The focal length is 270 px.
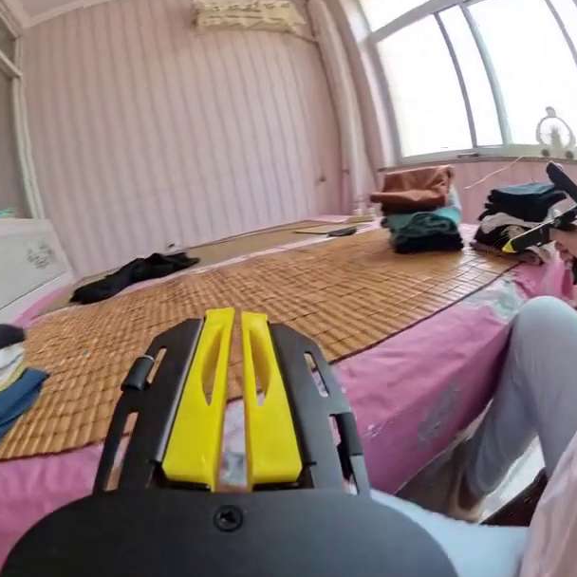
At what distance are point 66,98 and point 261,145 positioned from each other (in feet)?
7.149

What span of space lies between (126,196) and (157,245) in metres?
0.603

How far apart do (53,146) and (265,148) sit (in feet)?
7.460

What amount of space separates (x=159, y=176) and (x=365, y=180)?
7.731 ft

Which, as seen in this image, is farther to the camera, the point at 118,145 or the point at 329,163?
the point at 329,163

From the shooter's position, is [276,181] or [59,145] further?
[276,181]

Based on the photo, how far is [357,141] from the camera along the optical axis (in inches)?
115.81

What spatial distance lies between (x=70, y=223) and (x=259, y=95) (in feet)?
8.114

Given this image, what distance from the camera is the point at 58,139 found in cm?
175.5

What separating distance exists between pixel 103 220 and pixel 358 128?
10.008 feet

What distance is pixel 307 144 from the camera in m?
3.003

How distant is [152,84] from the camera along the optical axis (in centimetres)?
203.3

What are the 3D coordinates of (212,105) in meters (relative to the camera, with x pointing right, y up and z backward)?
(-0.722, 1.960, -2.392)

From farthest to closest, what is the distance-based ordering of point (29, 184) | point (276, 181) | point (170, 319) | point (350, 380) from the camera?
point (276, 181), point (29, 184), point (170, 319), point (350, 380)

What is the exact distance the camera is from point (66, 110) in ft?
5.589

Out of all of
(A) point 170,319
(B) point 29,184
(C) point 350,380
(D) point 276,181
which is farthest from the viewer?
(D) point 276,181

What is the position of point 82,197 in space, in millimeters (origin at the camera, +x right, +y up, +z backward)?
(-2006, 964, -2055)

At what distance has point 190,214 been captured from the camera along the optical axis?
2.626 meters

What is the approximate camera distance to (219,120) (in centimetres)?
248.1

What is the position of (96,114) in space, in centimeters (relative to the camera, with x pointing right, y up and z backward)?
(-180.2, 180.9, -187.5)

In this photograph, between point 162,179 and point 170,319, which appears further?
point 162,179

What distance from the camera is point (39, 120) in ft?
5.178

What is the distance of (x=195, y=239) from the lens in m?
2.708
